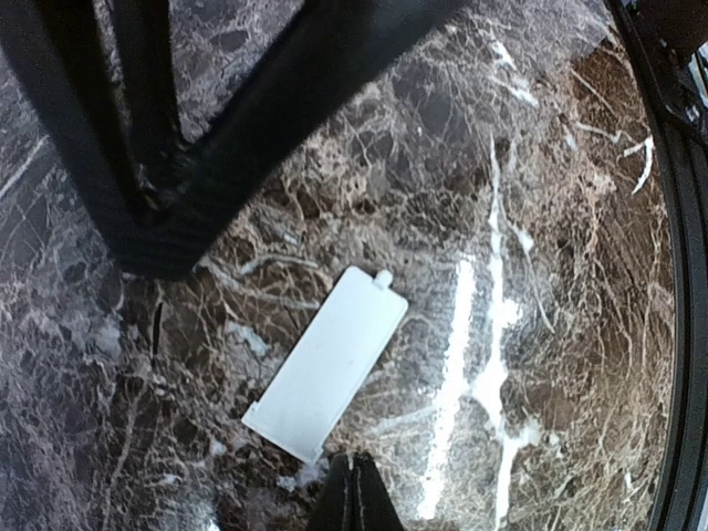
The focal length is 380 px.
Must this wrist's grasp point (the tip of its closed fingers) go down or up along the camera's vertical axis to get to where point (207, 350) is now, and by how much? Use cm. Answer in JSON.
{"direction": "up", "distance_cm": 2.7}

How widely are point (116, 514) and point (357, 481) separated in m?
0.093

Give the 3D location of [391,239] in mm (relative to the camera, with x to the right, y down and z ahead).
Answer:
(16, -10, 131)

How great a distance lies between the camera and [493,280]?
132 millimetres

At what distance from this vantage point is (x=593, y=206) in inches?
5.80

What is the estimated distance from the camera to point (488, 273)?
0.132 meters

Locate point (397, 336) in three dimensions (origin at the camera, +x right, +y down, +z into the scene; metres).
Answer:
(0.017, 0.023, 0.123)

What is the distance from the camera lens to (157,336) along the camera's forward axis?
113 mm

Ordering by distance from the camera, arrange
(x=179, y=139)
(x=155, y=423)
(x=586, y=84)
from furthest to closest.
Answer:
(x=586, y=84)
(x=155, y=423)
(x=179, y=139)

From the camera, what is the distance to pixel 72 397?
103 millimetres

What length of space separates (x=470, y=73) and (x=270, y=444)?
0.175m

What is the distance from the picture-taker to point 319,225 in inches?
5.08

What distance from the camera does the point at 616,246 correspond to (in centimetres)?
14.4

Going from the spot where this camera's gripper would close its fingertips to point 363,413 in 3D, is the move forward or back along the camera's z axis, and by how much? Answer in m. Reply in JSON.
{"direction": "forward", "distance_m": 0.023}

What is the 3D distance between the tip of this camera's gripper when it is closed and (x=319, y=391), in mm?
30

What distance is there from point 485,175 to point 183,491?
0.161 meters

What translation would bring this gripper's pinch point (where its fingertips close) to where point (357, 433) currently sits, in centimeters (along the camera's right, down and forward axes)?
(0.2, -0.1, 2.1)

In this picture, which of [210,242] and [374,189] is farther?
[374,189]

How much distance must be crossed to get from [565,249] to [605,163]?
0.062 m

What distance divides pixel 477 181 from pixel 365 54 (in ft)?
0.380

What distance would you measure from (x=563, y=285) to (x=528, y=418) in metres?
0.054

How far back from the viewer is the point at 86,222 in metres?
0.119

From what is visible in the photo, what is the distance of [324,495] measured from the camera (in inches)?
2.77

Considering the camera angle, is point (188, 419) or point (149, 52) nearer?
point (149, 52)

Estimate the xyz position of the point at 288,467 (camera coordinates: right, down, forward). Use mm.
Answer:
(-18, 64, 108)

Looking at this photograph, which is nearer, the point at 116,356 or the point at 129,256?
the point at 129,256

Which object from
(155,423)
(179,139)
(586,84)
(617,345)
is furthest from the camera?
(586,84)
